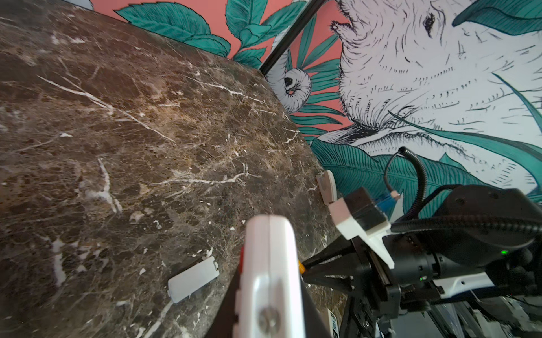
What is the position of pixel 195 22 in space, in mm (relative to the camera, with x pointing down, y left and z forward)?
(-361, 191, 522)

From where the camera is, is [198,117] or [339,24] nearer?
[198,117]

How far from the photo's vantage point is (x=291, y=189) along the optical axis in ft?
1.627

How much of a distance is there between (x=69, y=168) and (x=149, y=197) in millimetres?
85

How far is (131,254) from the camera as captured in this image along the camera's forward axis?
0.211m

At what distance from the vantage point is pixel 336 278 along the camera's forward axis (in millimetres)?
258

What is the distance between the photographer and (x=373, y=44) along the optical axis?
63.0 cm

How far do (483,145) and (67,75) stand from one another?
3.038ft

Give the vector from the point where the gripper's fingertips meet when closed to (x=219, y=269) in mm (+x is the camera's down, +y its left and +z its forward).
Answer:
(89, 64, 173)

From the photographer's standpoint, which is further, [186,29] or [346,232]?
[186,29]

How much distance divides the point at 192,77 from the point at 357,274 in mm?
480

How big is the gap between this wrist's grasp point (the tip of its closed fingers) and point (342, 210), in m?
0.133

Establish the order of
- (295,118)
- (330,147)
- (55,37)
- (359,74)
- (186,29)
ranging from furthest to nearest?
(295,118) → (330,147) → (359,74) → (186,29) → (55,37)

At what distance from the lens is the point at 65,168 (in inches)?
8.29

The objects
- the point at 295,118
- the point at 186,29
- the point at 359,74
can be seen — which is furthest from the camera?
the point at 295,118

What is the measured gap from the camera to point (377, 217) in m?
0.190

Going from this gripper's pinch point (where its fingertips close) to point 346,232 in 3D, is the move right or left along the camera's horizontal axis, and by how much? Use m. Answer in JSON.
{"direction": "right", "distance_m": 0.084}

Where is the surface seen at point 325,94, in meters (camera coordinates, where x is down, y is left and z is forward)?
(-0.250, -0.233, 0.741)

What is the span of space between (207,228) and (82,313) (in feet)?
0.468

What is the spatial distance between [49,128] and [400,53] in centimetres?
82.2

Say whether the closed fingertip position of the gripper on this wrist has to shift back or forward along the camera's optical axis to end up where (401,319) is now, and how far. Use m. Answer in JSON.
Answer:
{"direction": "back", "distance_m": 0.026}

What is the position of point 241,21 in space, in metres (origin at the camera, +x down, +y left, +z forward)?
(-0.419, 0.076, 0.603)

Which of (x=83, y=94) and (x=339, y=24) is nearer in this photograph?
(x=83, y=94)

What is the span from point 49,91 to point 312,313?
0.359m

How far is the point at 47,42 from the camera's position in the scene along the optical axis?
26.6 centimetres

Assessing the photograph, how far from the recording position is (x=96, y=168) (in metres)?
0.230

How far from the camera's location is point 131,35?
0.387 meters
